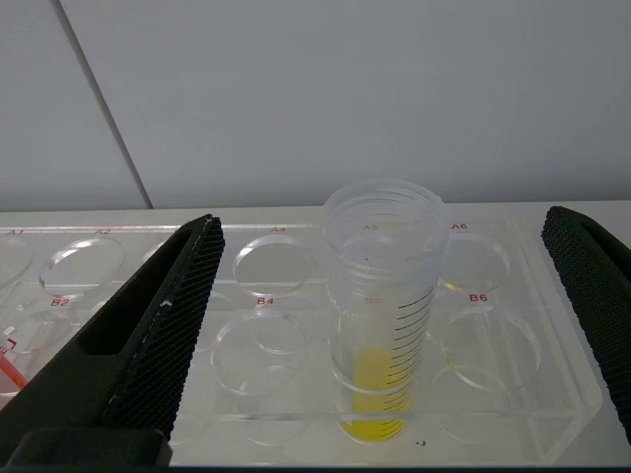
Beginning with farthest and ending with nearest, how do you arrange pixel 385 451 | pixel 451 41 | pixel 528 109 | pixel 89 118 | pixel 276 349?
pixel 89 118 → pixel 528 109 → pixel 451 41 → pixel 276 349 → pixel 385 451

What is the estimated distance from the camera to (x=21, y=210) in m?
0.335

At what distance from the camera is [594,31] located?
0.223 meters

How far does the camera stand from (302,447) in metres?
0.178

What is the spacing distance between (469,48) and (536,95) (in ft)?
0.177

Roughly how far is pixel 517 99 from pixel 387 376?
20.8 centimetres

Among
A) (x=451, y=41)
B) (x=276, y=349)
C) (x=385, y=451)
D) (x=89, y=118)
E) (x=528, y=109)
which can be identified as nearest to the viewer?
(x=385, y=451)

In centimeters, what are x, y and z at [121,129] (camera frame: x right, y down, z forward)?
(-12.2, -6.8, 28.1)

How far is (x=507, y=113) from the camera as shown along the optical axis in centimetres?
25.9

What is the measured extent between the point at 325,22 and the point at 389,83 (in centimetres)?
5.0

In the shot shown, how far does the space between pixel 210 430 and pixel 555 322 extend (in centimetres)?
17.6

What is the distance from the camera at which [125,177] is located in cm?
30.8

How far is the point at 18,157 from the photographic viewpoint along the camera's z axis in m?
0.301

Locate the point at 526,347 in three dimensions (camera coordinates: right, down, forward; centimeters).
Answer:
(10.2, 5.4, 19.9)

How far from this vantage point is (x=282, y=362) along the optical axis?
0.196 m

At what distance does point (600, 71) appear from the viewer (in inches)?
9.35

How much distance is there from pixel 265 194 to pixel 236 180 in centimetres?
2.2

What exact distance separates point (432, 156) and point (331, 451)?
0.630 ft

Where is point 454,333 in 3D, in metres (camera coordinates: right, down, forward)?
(0.063, 0.044, 0.189)

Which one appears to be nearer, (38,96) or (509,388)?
(509,388)

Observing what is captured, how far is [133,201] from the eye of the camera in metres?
0.323

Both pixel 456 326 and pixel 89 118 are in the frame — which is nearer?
pixel 456 326
